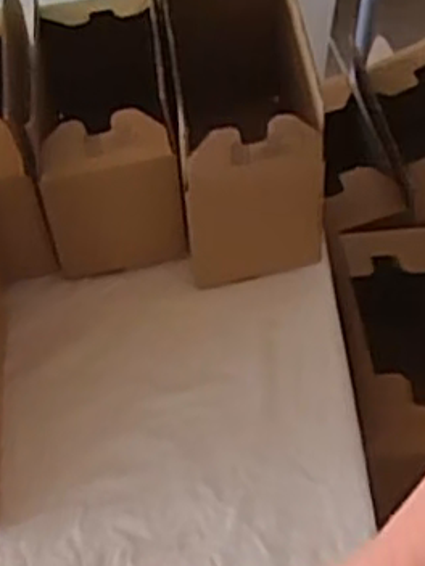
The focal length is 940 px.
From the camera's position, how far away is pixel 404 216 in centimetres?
94.2

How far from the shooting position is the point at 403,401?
0.805m

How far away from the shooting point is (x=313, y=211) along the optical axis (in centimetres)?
72.2

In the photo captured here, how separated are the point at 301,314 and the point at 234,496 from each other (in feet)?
0.530

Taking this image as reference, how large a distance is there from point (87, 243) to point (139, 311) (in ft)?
0.228

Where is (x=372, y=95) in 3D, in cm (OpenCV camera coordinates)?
(17.7, -20.9, 105.1)

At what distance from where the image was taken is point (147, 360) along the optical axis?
0.742 m

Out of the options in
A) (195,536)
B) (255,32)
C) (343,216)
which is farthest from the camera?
(343,216)

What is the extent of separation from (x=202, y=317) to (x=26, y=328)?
0.144m

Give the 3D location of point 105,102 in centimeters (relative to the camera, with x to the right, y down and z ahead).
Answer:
(-9.3, -15.7, 80.3)

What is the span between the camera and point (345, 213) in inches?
37.11

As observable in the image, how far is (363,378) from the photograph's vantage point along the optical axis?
0.818 meters

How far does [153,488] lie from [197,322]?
143 millimetres

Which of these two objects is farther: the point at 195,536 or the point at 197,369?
the point at 197,369

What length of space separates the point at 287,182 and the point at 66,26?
240mm

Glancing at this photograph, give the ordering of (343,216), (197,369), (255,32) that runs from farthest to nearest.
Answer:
(343,216) > (255,32) > (197,369)

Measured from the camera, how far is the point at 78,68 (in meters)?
0.785

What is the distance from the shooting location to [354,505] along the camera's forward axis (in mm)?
679

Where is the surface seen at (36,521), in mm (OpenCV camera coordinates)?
(-125, 169, 667)

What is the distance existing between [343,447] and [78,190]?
0.273 m

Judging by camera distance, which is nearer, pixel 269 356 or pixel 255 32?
pixel 269 356

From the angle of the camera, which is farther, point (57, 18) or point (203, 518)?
point (57, 18)

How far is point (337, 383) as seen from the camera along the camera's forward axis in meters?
0.735
